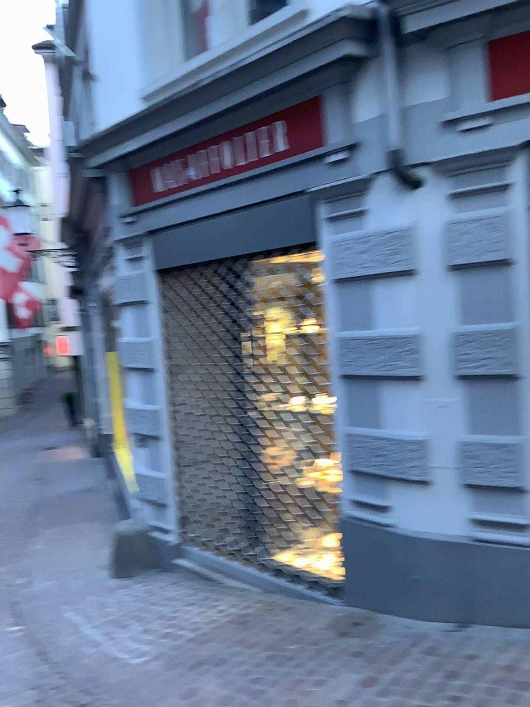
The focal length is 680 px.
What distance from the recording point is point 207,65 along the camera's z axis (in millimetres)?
4367

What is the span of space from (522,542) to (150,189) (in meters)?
3.40

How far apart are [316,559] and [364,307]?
173 centimetres

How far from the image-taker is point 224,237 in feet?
14.7

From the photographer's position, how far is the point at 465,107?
3194 millimetres

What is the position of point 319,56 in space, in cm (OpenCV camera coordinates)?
(28, -152, 346)

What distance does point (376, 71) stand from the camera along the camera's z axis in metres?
3.48

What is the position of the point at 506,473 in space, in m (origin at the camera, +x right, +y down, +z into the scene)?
(1.18, 0.58, 3.31)

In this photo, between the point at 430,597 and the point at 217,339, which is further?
the point at 217,339

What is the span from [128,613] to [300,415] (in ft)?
5.50

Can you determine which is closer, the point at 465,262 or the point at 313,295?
the point at 465,262

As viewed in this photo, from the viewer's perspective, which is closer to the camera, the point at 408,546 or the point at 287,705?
the point at 287,705

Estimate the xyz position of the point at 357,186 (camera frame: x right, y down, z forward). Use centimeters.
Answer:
(50, -91, 369)

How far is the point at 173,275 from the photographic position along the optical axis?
15.7 ft

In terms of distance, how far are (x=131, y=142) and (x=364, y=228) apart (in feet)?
6.78

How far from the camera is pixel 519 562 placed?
328cm

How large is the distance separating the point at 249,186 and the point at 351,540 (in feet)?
7.18

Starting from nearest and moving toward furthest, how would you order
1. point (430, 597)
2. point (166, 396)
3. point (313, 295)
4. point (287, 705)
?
point (287, 705) → point (430, 597) → point (313, 295) → point (166, 396)

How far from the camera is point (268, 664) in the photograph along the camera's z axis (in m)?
3.35

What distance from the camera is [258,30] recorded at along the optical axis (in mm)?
3963

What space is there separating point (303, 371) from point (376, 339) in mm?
834

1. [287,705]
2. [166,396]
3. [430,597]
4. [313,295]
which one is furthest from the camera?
[166,396]

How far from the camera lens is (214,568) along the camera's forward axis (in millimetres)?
4863
